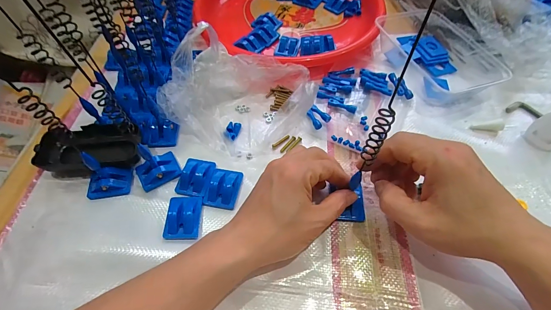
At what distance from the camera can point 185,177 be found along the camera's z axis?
0.304 m

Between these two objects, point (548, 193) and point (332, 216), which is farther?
point (548, 193)

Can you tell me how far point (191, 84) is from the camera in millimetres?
331

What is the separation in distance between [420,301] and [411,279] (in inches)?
0.71

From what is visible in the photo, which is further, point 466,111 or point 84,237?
point 466,111

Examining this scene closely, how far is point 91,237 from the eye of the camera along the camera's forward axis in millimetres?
279

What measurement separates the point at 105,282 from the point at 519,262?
13.23 inches

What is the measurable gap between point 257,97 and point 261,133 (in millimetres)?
64

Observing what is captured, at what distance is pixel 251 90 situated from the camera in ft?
1.289

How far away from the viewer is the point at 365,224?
0.286 m

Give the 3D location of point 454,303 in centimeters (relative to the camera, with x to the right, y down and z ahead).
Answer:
(15.6, 12.9, 24.3)

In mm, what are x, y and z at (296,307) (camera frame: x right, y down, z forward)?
(18, 133, 244)

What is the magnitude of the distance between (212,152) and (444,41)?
1.276 feet

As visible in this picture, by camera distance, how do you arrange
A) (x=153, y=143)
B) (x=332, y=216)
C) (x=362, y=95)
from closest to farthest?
(x=332, y=216)
(x=153, y=143)
(x=362, y=95)

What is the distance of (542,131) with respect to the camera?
0.326m

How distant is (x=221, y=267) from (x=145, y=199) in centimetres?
14.1

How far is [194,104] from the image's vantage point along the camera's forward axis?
1.100ft

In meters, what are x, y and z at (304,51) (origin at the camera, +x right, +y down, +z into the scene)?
(0.045, -0.159, 0.427)

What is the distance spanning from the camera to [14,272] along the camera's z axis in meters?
0.263

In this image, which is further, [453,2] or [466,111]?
[453,2]

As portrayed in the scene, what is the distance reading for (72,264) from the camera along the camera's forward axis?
0.265 metres

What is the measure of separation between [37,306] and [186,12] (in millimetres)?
454

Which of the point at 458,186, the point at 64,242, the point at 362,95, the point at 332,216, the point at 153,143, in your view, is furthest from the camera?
the point at 362,95
